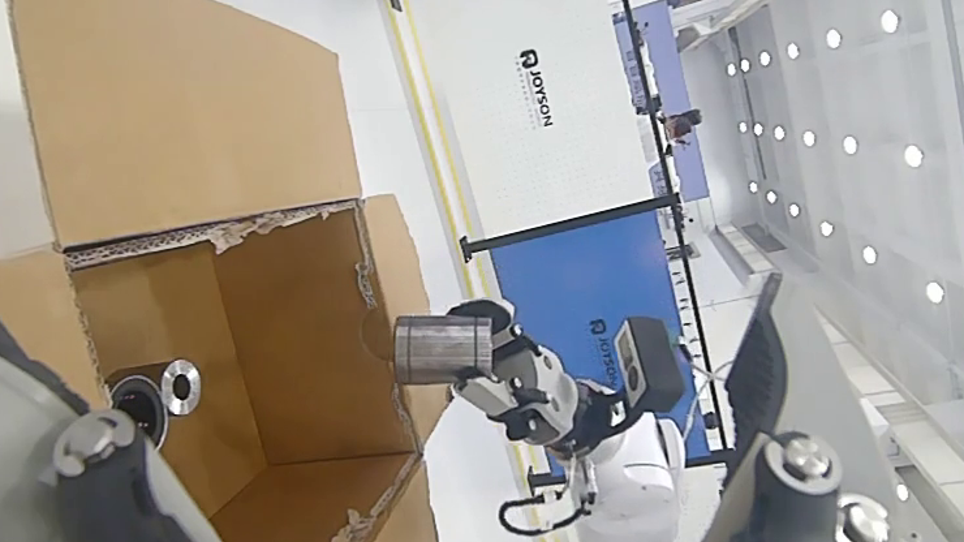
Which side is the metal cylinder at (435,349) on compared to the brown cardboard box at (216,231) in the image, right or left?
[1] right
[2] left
[1]

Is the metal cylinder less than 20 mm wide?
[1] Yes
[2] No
[2]

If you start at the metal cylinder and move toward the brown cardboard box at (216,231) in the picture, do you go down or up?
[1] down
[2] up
[2]

